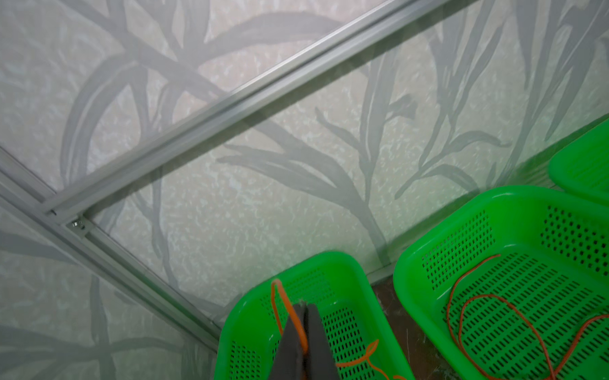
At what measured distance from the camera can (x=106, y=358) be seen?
32.1cm

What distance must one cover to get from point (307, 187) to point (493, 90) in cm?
31.9

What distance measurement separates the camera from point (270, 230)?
15.97 inches

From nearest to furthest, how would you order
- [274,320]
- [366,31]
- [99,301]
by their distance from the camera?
[366,31] < [99,301] < [274,320]

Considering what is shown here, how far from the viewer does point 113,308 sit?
35.4cm

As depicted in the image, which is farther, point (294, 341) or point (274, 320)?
point (274, 320)

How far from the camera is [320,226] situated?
0.42 metres

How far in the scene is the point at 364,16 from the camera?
253 millimetres

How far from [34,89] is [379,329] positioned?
48.9cm

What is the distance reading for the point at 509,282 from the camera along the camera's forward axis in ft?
1.14

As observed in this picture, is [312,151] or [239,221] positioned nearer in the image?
[312,151]

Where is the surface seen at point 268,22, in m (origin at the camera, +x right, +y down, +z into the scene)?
(-0.043, -0.186, 0.268)

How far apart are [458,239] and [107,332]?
0.54 meters

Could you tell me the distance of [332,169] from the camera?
1.215 ft

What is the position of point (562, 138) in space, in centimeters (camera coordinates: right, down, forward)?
(45.9, -8.6, 40.4)

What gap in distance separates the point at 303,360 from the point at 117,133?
353mm

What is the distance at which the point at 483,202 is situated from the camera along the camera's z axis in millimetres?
360

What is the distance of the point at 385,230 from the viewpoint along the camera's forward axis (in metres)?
0.44

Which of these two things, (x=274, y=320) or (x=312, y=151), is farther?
(x=274, y=320)

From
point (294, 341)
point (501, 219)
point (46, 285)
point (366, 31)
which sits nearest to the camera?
point (294, 341)

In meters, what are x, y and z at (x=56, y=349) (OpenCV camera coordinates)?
(-0.301, 0.182, 0.280)

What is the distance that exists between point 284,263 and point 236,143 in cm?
23.6

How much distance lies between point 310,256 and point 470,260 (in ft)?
0.89
